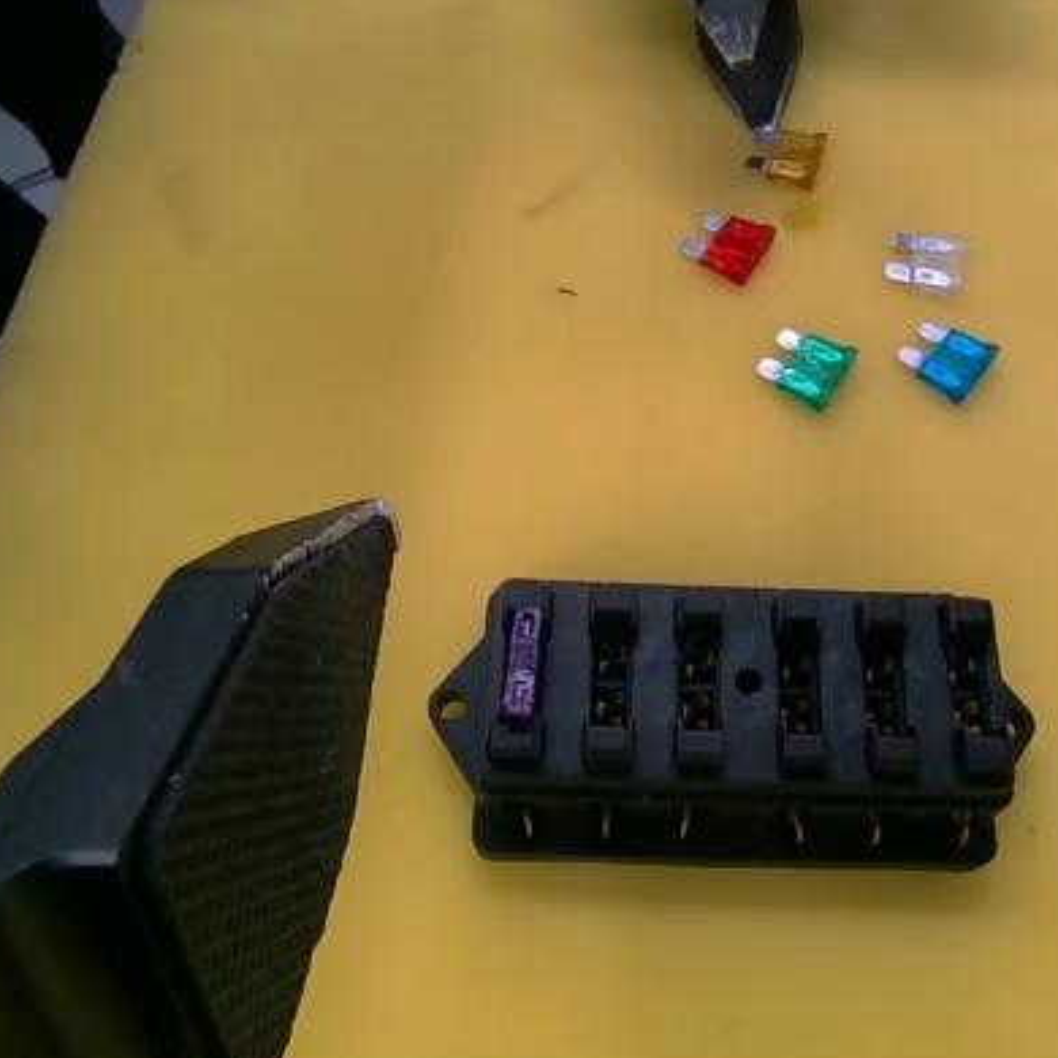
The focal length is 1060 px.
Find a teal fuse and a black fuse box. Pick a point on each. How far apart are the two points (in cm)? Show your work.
Teal fuse: at (956, 364), depth: about 24.7 cm
Black fuse box: at (625, 720), depth: about 18.0 cm
Offset in the image plane: about 10.0 cm
Depth offset = 24.7 - 18.0 = 6.7 cm
Total distance = sqrt(offset in the image plane^2 + depth offset^2) = sqrt(10.0^2 + 6.7^2) = 12.0 cm
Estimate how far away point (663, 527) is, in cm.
22.4
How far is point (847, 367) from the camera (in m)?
0.245
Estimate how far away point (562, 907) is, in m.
0.184
